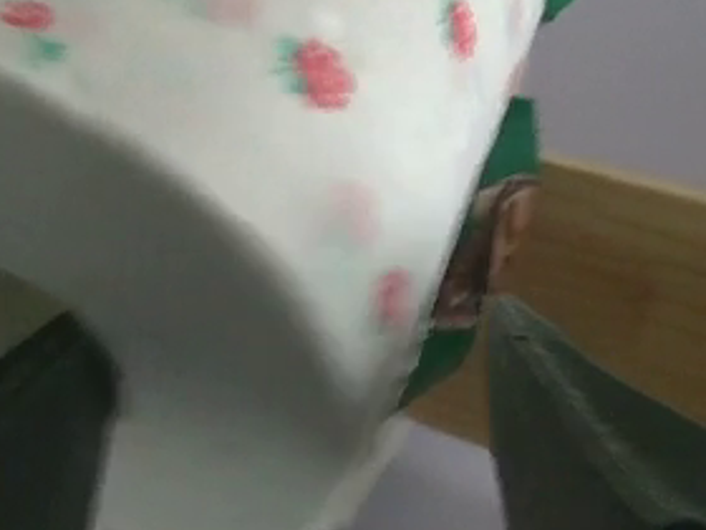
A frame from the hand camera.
In terms of distance to the camera, which is greater: the spot at pixel (109, 119) or the spot at pixel (450, 117)? Use a full sentence. Of the spot at pixel (109, 119) and the spot at pixel (450, 117), the one farther from the camera is the spot at pixel (450, 117).
which is nearer, the spot at pixel (596, 44) or the spot at pixel (339, 11)
Use a full sentence. Checking the spot at pixel (596, 44) against the spot at pixel (339, 11), the one with less depth is the spot at pixel (339, 11).
Can you measure the spot at pixel (109, 119) to the spot at pixel (596, 44)? Use a full sentence. The direct distance between the spot at pixel (109, 119) and the spot at pixel (596, 44) works out to 64.5 centimetres.
Is the spot at pixel (306, 503) less than 10 centimetres from the camera? (yes/no) No.
Length of the straight line joining the spot at pixel (339, 11) and the spot at pixel (303, 6)? Reply in plain English. Straight-line distance, the spot at pixel (339, 11) to the spot at pixel (303, 6): 0.6 centimetres.
does the spot at pixel (51, 384) exceed 20 centimetres in distance from the camera
(yes/no) No.
If I'm looking through this camera, how far away is the spot at pixel (303, 6)? Use a full sentence. From the lens, the spot at pixel (303, 6) is about 12.6 centimetres away.
